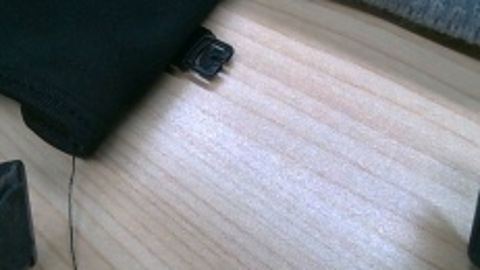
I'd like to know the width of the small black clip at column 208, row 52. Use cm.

1.0 centimetres

